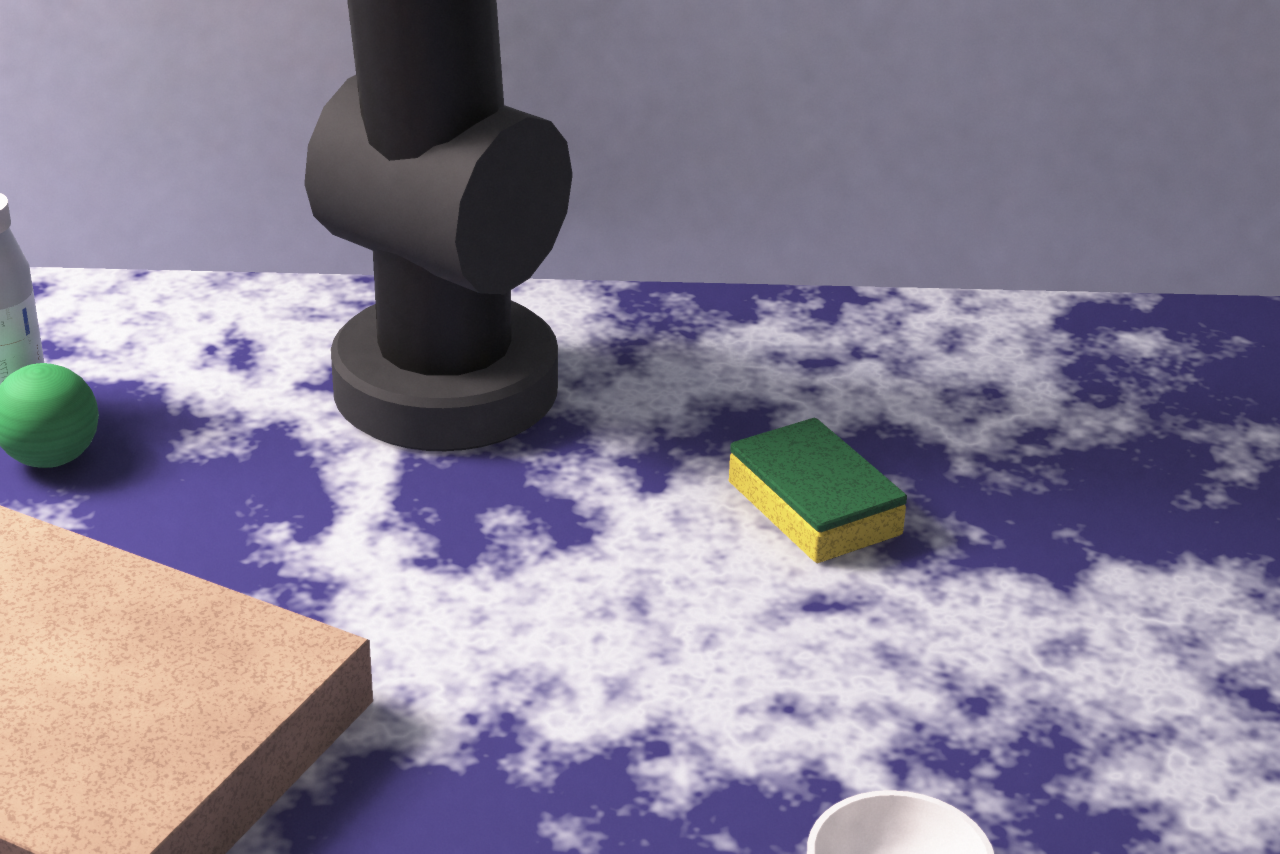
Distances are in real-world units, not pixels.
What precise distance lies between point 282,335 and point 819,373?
325 millimetres

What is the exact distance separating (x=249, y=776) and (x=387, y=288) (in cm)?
34.0

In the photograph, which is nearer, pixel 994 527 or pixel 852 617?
pixel 852 617

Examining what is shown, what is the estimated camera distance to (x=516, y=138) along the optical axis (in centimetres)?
110.2

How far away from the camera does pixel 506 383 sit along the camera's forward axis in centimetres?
116.8

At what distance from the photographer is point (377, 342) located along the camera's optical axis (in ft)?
3.944

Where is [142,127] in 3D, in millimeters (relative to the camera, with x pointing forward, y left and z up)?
(1286, 304, 183)

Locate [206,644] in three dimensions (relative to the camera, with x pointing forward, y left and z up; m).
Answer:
(0.965, 0.199, -0.100)

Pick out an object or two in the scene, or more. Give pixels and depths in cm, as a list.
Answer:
- sponge (817, 489): 110.3 cm

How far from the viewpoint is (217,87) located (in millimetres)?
1271

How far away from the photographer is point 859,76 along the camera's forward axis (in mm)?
1265

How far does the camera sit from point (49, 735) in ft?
2.986

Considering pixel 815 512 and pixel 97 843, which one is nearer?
pixel 97 843

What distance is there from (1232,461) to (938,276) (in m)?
0.241

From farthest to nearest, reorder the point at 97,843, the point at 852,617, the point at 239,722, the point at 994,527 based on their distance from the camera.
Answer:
the point at 994,527 > the point at 852,617 > the point at 239,722 > the point at 97,843

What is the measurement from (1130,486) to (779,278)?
0.286 m

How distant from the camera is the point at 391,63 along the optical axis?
106.9cm

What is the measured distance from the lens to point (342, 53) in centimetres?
125.9
